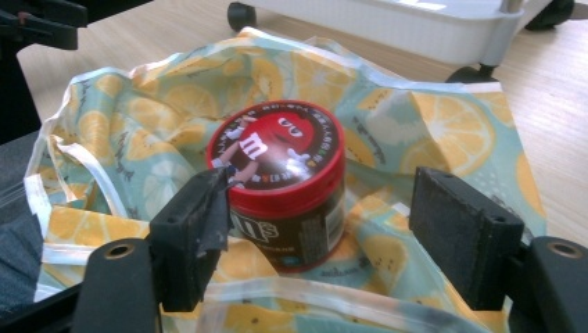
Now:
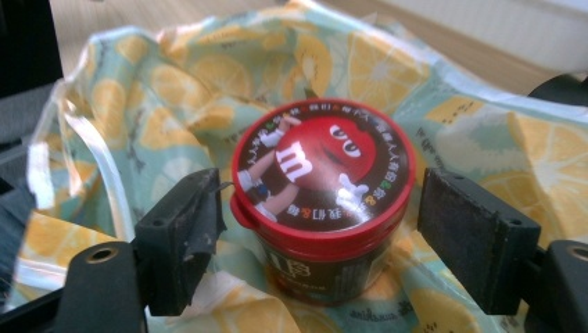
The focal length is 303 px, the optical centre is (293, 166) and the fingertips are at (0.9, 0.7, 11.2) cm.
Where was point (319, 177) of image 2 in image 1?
[272, 153]
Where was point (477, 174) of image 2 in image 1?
[402, 145]
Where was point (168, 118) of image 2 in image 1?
[149, 135]
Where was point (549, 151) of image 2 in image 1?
[436, 114]
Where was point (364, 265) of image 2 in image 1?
[319, 221]
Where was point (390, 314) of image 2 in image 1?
[352, 268]
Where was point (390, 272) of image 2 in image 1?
[349, 238]
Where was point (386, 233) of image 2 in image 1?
[329, 189]
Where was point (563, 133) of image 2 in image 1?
[445, 101]
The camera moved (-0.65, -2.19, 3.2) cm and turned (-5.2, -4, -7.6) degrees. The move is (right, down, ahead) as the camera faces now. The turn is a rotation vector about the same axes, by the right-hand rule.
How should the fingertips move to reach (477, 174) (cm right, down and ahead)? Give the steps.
Match in image 1: (402, 145)
Lens distortion: small
With the camera's turn undone = (402, 145) rotated by (5.2, 4, 7.6) degrees = (431, 133)
Parallax in x = 431 − 477 = -46 px
Pixels from centre = 431 − 293 = 138 px
Depth = (focal length × move right − pixels from centre × move ahead) / parallax = (303 × (-0.65) − 138 × 3.2) / (-46) = (-196.95 − 441.6) / (-46) = -638.55 / (-46) = 13.9 cm
Right of the camera = (x − centre x) × depth / focal length = (477 − 293) × 13.9 / 303 = 8.4 cm
Down from the camera = (y − centre y) × depth / focal length = (174 − 166) × 13.9 / 303 = 0.4 cm
Offset = (right, down, depth) − fingertips = (8.4, 0.4, 13.9) − (0.9, 0.7, 11.2) = (7.5, -0.3, 2.7) cm
Would closing now pinch that exact spot? no
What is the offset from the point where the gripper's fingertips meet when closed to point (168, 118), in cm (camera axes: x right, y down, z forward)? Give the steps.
Match in image 1: (149, 135)
Lens distortion: small
With the camera's turn undone = (149, 135) rotated by (5.2, 4, 7.6) degrees = (179, 91)
Parallax in y = 91 − 118 = -27 px
Pixels from centre = 91 − 166 = -75 px
Depth = (focal length × move down − pixels from centre × move ahead) / parallax = (303 × (-2.19) − (-75) × 3.2) / (-27) = (-663.57 − (-240)) / (-27) = -423.57 / (-27) = 15.7 cm
Right of the camera = (x − centre x) × depth / focal length = (168 − 293) × 15.7 / 303 = -6.5 cm
Down from the camera = (y − centre y) × depth / focal length = (118 − 166) × 15.7 / 303 = -2.5 cm
Offset = (right, down, depth) − fingertips = (-6.5, -2.5, 15.7) − (0.9, 0.7, 11.2) = (-7.4, -3.2, 4.5) cm
Would closing now pinch that exact spot? no
